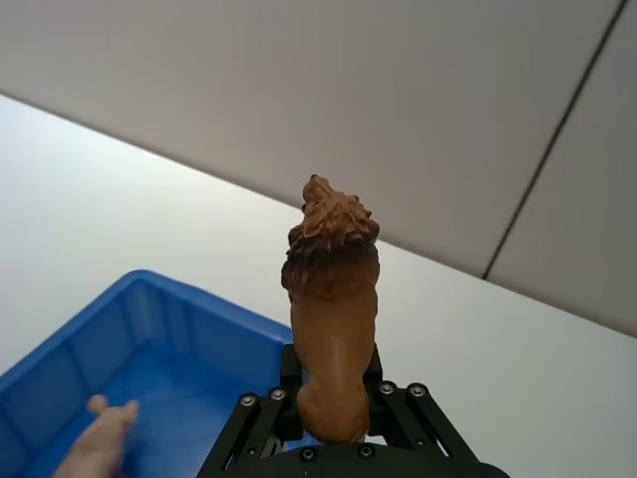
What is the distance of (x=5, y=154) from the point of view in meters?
0.536

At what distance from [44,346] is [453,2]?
0.395 m

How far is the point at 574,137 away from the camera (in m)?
0.368

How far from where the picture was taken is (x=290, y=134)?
0.494 m

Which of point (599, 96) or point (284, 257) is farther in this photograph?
point (284, 257)

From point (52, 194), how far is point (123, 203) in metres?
0.081

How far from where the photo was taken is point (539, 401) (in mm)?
363

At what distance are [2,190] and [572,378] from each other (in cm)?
62.8

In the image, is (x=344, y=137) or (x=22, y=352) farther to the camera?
(x=344, y=137)

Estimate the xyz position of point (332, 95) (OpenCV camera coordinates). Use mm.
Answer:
(15, -149, 446)

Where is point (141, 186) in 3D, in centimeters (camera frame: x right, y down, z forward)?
(-21.8, -6.4, 52.5)

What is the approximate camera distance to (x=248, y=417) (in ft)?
0.460

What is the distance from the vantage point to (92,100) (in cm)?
60.7

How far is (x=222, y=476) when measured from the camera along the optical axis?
10.8cm

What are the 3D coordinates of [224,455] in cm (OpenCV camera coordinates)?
(-2.8, 6.5, 12.6)

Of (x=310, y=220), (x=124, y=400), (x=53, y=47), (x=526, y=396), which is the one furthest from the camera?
(x=53, y=47)

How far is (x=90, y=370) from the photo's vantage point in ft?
0.969

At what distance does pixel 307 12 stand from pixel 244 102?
0.129 m

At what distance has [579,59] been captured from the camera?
337 millimetres

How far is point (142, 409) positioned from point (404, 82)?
358 mm

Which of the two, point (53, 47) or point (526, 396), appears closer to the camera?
point (526, 396)

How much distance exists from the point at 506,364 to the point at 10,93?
80.8 centimetres

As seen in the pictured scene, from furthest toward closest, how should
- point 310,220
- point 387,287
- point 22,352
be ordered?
point 387,287 → point 22,352 → point 310,220
